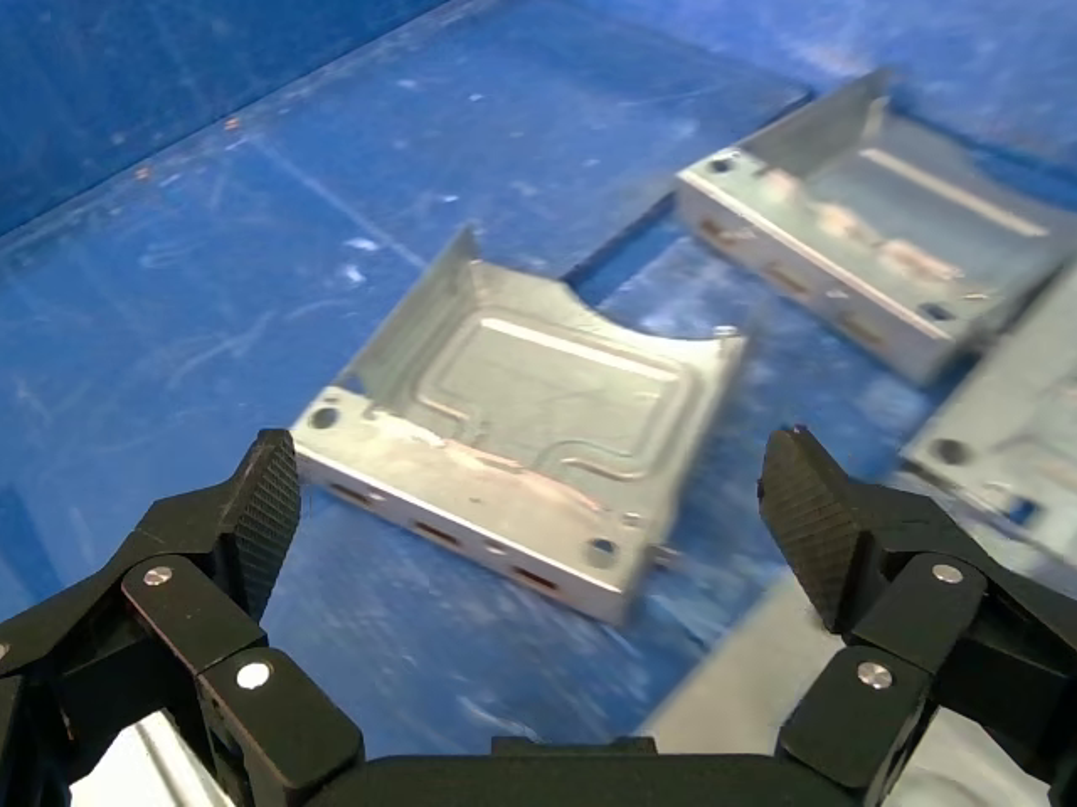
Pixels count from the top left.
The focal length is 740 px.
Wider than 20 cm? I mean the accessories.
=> no
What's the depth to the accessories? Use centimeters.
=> around 22 cm
